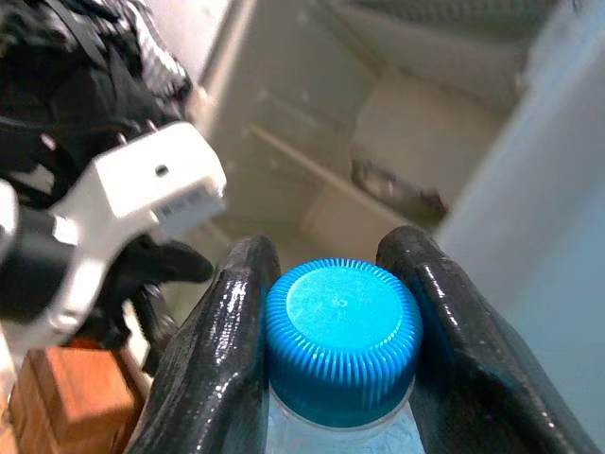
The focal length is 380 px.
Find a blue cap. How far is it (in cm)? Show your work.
Position in the image: (345, 323)
Edges: (344, 259), (344, 427)
Size in the image = 427 − 259 = 168 px
True size ≈ 3.1 cm
Distance from the camera = focal length × true size / size in the image = 380 × 3.1 / 168 = 7.0 cm
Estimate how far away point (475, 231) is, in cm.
18.7
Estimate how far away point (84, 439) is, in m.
0.58
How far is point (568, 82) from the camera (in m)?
0.16
